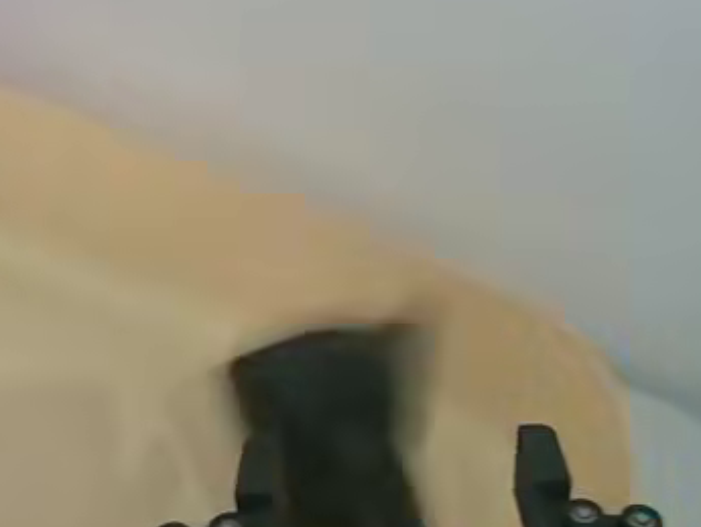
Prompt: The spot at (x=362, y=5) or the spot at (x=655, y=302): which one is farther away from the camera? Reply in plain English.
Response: The spot at (x=655, y=302) is the more distant one.

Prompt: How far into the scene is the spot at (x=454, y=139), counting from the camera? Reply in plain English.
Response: Close to 14.9 in.

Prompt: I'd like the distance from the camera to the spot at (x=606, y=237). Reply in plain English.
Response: Estimated at 15.6 in.

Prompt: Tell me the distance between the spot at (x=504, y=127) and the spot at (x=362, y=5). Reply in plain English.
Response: 3.3 in or so.

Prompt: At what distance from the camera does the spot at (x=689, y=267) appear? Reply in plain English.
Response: Roughly 15.6 in from the viewpoint.

